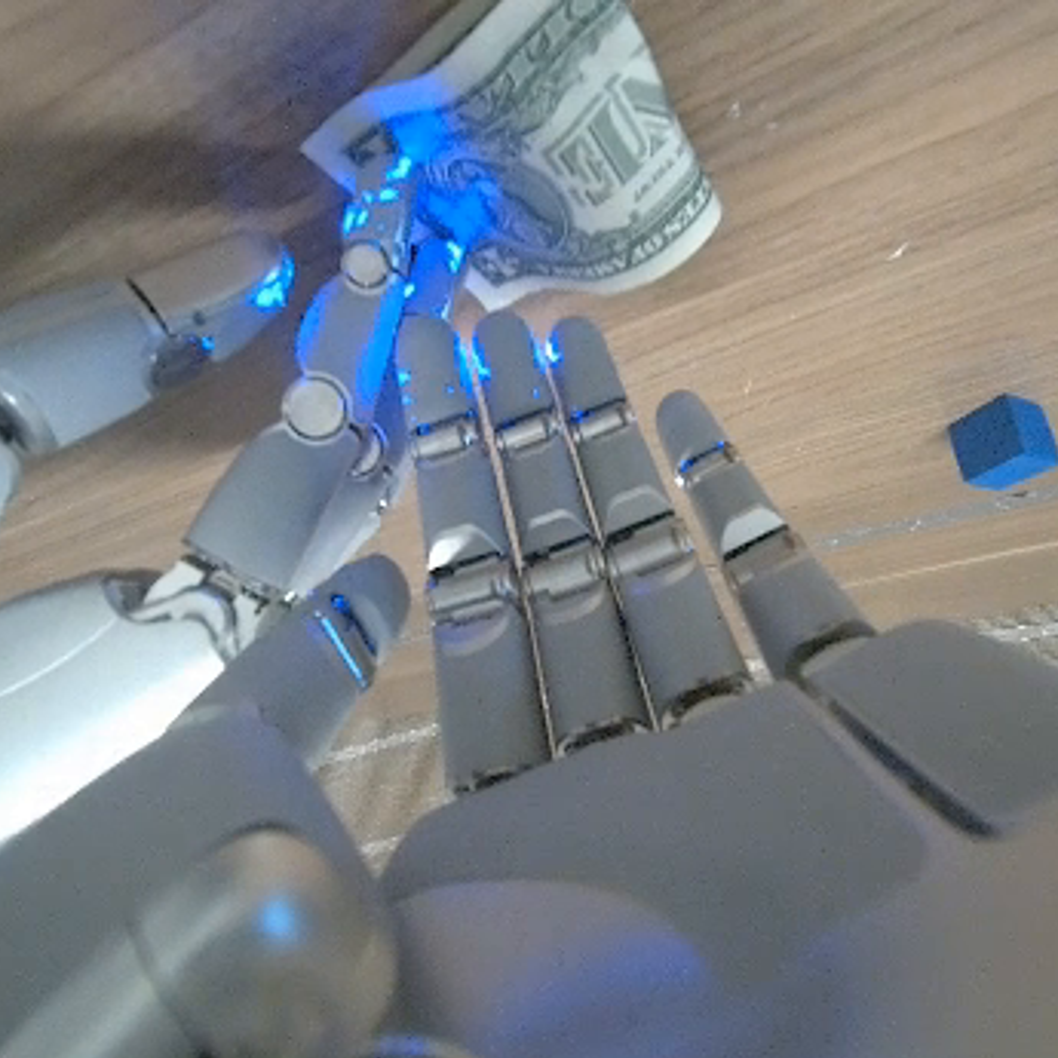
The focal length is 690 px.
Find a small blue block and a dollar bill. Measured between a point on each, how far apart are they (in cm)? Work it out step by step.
Small blue block: at (1004, 440), depth ≈ 27.0 cm
Dollar bill: at (575, 154), depth ≈ 15.0 cm
Offset across the image ≈ 17.5 cm
Depth offset = 27.0 - 15.0 = 12.0 cm
Total distance = √(offset across the image² + depth offset²) = √(17.5² + 12.0²) = 21.2 cm
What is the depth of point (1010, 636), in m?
0.580
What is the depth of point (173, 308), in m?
0.129
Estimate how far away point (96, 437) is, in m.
0.249
